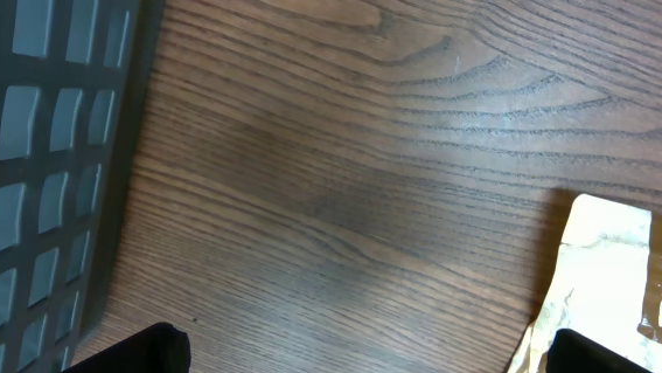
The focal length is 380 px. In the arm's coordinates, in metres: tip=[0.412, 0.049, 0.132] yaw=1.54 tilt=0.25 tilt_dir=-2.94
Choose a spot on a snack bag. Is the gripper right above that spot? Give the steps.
Snack bag: at (641, 292)
Spot straight below the gripper: (377, 218)
Gap right in the image ≈ 0.145 m
Gap up in the image ≈ -0.033 m
Image right, in the arm's axes = (cos(yaw), sin(yaw)) = (cos(1.54), sin(1.54)) = (0.031, 1.000)
Image up, in the arm's axes = (-sin(yaw), cos(yaw)) = (-1.000, 0.031)
Move = gap right * image right + gap up * image up = 0.145 * (0.031, 1.000) + (-0.033) * (-1.000, 0.031) = (0.037, 0.144) m
Target = tip + move = (0.412, 0.049) + (0.037, 0.144) = (0.449, 0.193) m
Distance to move = sqrt(0.037^2 + 0.144^2) = 0.149 m
Lined up (within 0.02 m)? 0.149 >= 0.02, so no
